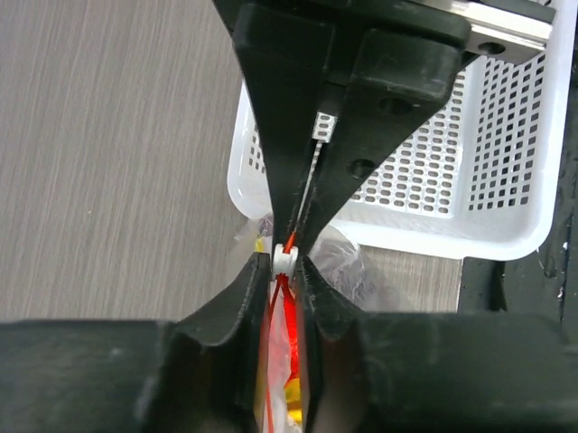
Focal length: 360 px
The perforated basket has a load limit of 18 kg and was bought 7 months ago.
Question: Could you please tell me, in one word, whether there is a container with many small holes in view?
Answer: Yes

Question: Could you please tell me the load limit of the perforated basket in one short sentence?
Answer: The perforated basket has a load limit of 18 kg.

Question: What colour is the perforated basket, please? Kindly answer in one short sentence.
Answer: The perforated basket is white.

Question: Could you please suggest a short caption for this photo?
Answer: Black grippers handling a plastic bag

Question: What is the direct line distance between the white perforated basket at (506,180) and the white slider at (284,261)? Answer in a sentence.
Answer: The white slider at (284,261) lies at a distance from the white perforated basket at (506,180) of about 27.5 cm.

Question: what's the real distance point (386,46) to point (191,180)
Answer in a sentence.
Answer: Measured point to point, point (386,46) and point (191,180) are 36.9 cm apart.

